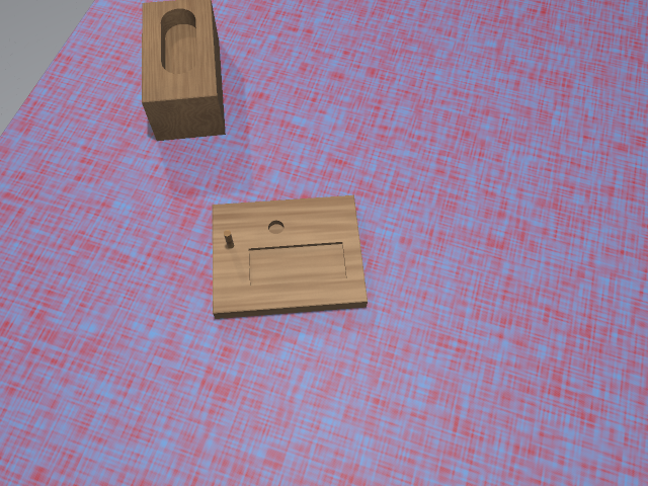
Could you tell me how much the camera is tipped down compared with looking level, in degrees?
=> 64
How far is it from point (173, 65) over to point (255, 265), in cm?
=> 15
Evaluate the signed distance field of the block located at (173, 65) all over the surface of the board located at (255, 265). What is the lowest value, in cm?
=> 6
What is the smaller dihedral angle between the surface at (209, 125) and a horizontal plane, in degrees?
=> 90
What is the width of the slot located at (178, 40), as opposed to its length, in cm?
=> 2
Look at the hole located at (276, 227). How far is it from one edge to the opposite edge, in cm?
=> 1
